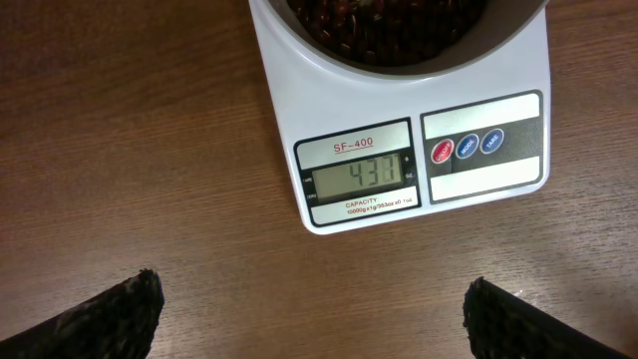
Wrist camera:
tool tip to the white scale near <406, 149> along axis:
107mm
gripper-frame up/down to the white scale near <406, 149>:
up 6mm
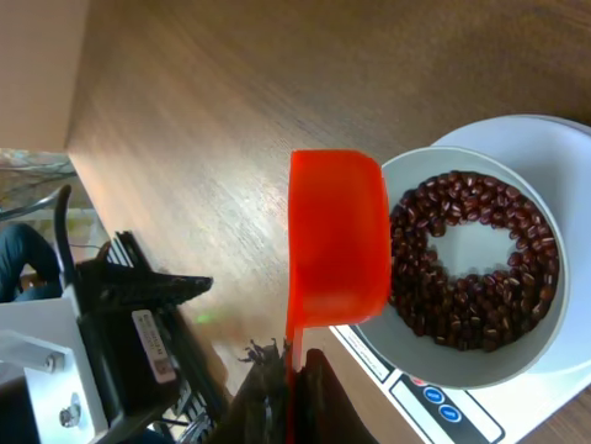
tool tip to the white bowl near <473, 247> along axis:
129mm
